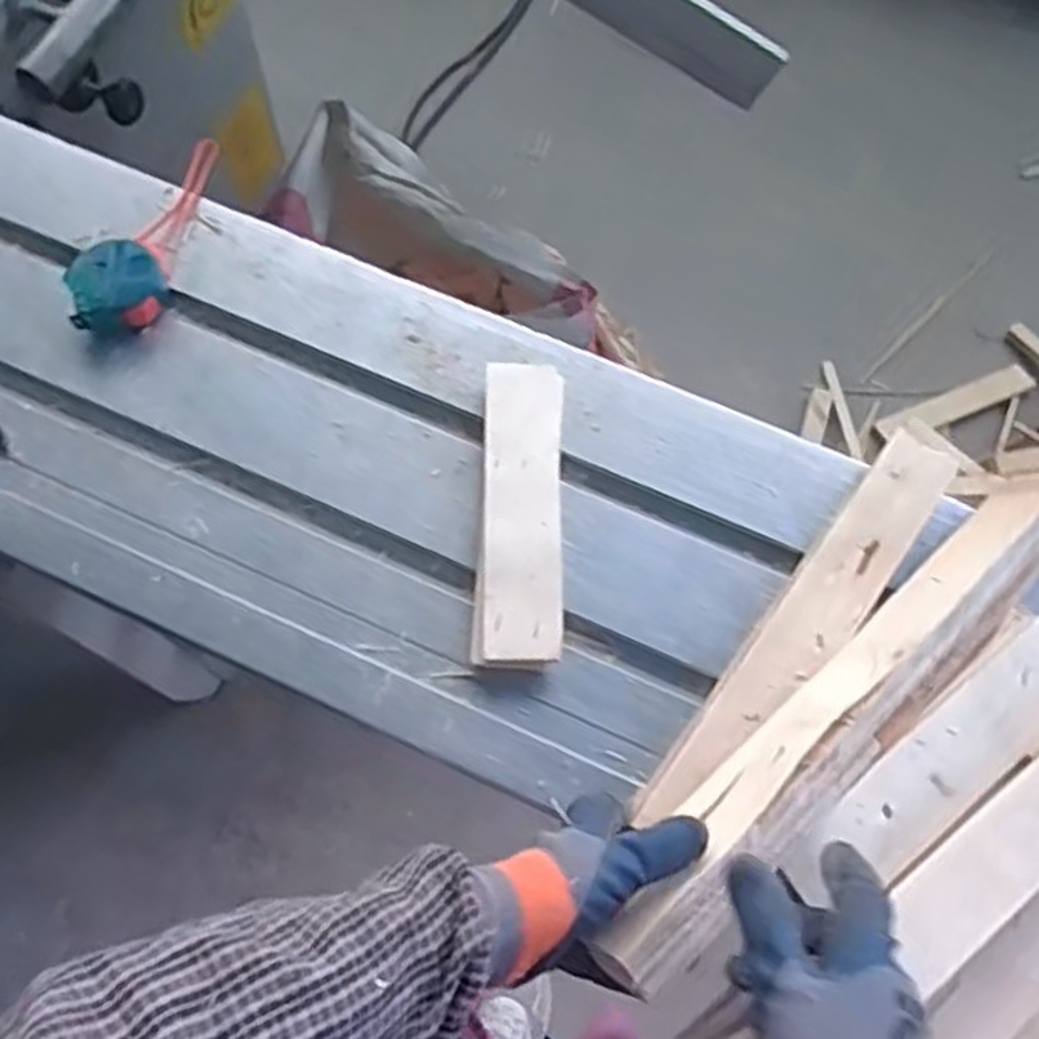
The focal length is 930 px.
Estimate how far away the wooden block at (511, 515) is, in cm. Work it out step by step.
Edges: (517, 362), (515, 668)
Actual span ~ 20.9 cm
Span in the image = sqrt((517 - 515)**2 + (668 - 362)**2) = 306 px
Depth = focal length * actual span / span in the image = 930 * 20.9 / 306 = 63.5 cm
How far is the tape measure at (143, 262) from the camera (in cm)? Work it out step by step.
Edges: (65, 287), (217, 145)
Actual span ~ 15.9 cm
Span in the image = sqrt((217 - 65)**2 + (287 - 145)**2) = 208 px
Depth = focal length * actual span / span in the image = 930 * 15.9 / 208 = 71.1 cm
